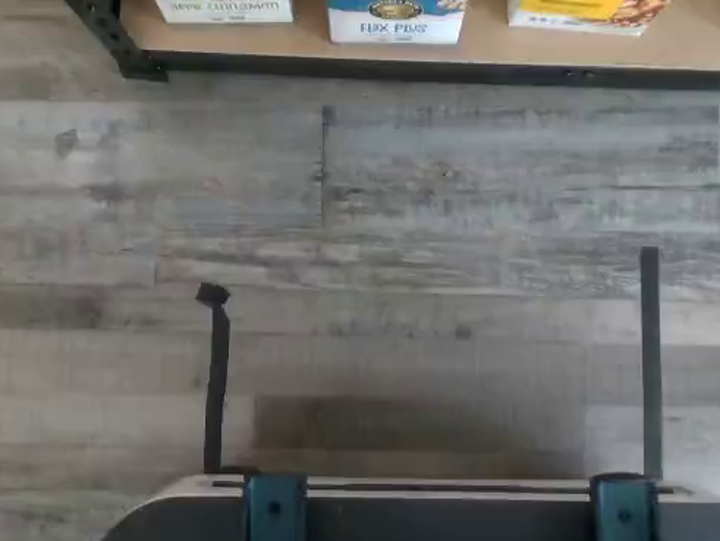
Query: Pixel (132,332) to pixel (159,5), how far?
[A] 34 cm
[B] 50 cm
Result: A
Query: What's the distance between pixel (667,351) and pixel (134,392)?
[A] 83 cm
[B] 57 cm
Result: B
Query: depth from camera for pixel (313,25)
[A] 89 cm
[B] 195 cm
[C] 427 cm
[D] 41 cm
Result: A
